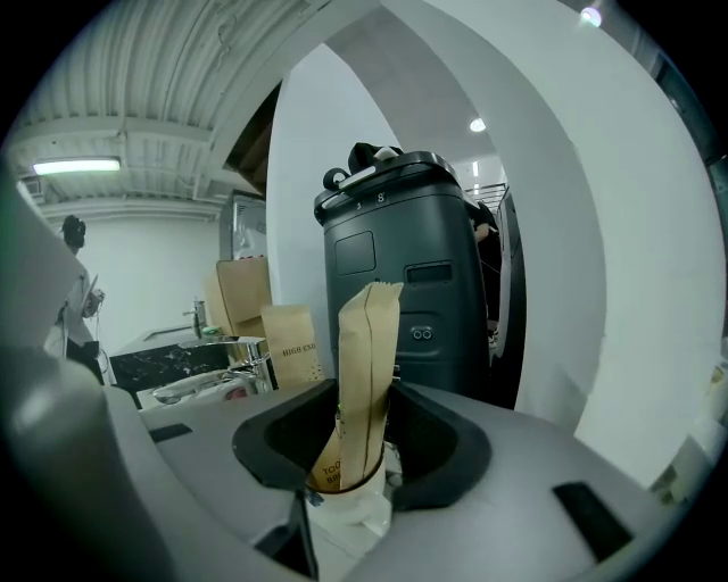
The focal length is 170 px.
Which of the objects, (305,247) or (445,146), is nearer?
(305,247)

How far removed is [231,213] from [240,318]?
3.859 feet

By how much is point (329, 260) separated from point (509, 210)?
2.435 feet

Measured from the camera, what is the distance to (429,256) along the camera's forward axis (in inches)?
16.72

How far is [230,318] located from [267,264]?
292 millimetres

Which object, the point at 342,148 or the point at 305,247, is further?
the point at 342,148

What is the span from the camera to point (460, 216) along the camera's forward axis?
41.5 centimetres

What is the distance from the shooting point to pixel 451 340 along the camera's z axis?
416 mm

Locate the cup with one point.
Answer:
(346, 514)

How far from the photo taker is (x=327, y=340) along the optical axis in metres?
0.83

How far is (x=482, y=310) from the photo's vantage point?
0.42m

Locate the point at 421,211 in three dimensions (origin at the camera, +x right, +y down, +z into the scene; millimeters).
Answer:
(152, -223, 426)

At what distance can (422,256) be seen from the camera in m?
0.43

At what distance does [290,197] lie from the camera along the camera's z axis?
0.70 m

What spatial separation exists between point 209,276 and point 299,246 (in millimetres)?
471

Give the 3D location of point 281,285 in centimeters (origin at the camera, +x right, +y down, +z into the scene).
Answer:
(-34.3, -3.4, 66.2)

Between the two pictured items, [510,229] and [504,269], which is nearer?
[510,229]

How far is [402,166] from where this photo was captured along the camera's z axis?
0.38 meters
